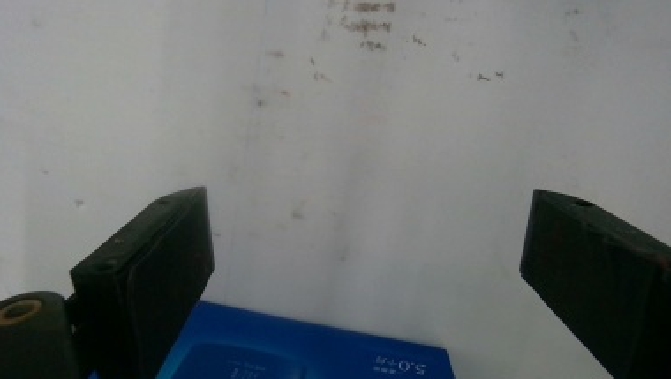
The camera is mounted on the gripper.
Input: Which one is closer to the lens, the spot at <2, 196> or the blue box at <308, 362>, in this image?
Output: The blue box at <308, 362> is nearer.
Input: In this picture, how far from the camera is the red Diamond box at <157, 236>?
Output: This image doesn't seem to have a red Diamond box in it.
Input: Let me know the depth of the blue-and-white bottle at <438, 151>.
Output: I can't answer that: there isn't a blue-and-white bottle in the photo.
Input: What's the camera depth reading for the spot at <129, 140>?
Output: That's 254 mm.
